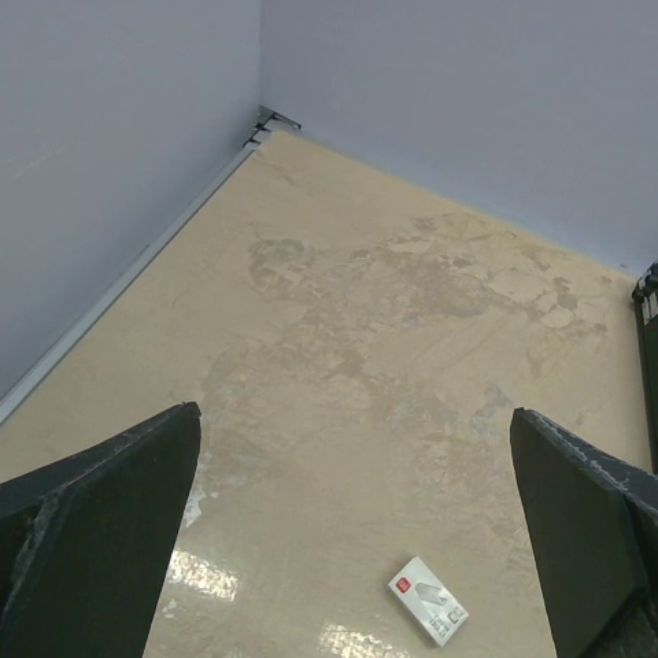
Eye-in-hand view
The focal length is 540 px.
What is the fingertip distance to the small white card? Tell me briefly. The distance separating the small white card from the fingertips is 27.6cm.
